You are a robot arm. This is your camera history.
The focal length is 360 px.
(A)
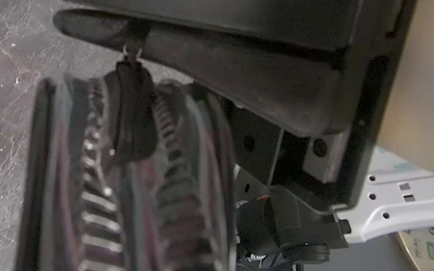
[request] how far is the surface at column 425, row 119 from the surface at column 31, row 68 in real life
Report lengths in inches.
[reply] 15.8
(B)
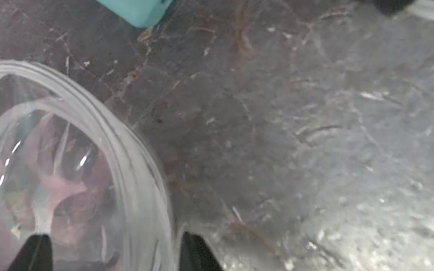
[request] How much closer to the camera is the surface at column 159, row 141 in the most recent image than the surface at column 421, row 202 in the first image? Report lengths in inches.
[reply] 12.6
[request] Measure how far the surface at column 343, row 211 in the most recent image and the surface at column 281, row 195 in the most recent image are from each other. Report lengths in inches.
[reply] 0.7
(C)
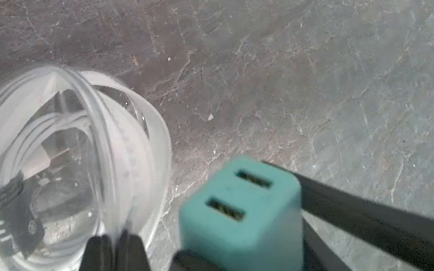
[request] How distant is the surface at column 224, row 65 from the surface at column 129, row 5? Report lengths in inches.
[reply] 3.1
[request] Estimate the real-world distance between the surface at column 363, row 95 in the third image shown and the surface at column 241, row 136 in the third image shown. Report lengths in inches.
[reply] 5.9
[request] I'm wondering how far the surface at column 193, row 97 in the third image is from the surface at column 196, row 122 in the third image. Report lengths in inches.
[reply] 0.6
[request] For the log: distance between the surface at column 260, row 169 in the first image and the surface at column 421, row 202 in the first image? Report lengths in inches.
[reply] 13.5
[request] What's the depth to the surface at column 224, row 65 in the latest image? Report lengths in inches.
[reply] 9.5
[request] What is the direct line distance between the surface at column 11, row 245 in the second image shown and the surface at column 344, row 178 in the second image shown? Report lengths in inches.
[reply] 4.3
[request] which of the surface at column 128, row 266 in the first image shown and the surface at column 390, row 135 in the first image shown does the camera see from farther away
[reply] surface at column 390, row 135 in the first image shown
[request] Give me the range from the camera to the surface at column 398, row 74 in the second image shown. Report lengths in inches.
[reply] 4.6
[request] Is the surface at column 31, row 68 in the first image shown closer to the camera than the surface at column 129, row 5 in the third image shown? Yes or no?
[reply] no
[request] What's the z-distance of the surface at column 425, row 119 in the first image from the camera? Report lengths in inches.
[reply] 4.7
